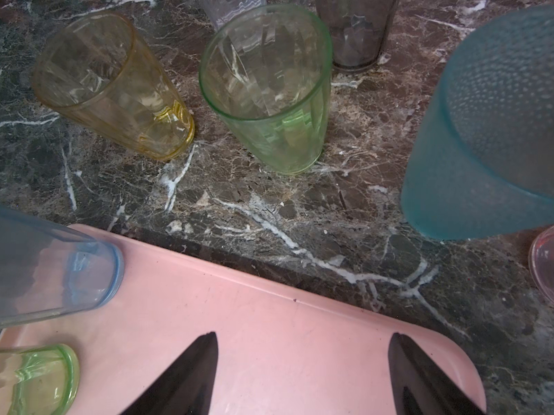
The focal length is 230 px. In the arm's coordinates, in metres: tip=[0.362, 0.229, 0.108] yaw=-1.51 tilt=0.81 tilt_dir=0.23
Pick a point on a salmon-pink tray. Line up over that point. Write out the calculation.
Salmon-pink tray: pixel (302, 346)
Spot straight below the gripper: (320, 325)
Gap right in the picture ≈ -0.014 m
Gap up in the picture ≈ -0.014 m
Picture right, in the arm's axes = (cos(yaw), sin(yaw)) = (cos(-1.51), sin(-1.51)) = (0.061, -0.998)
Picture up, in the arm's axes = (-sin(yaw), cos(yaw)) = (0.998, 0.061)
Move = gap right × picture right + gap up × picture up = -0.014 × (0.061, -0.998) + (-0.014) × (0.998, 0.061) = (-0.015, 0.013) m
Goal = tip + move = (0.362, 0.229) + (-0.015, 0.013) = (0.347, 0.242) m
Distance to move = √((-0.015)² + 0.013²) = 0.01985 m
Lined up already (within 0.02 m)? 0.01985 < 0.02, so yes
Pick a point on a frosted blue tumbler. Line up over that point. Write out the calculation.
Frosted blue tumbler: pixel (44, 271)
Spot straight below the gripper: (320, 325)
Gap right in the picture ≈ -0.177 m
Gap up in the picture ≈ 0.036 m
Picture right, in the arm's axes = (cos(yaw), sin(yaw)) = (cos(-1.51), sin(-1.51)) = (0.061, -0.998)
Picture up, in the arm's axes = (-sin(yaw), cos(yaw)) = (0.998, 0.061)
Move = gap right × picture right + gap up × picture up = -0.177 × (0.061, -0.998) + 0.036 × (0.998, 0.061) = (0.025, 0.179) m
Goal = tip + move = (0.362, 0.229) + (0.025, 0.179) = (0.387, 0.408) m
Distance to move = √(0.025² + 0.179²) = 0.181 m
Lined up already (within 0.02 m)? 0.181 ≥ 0.02, so no
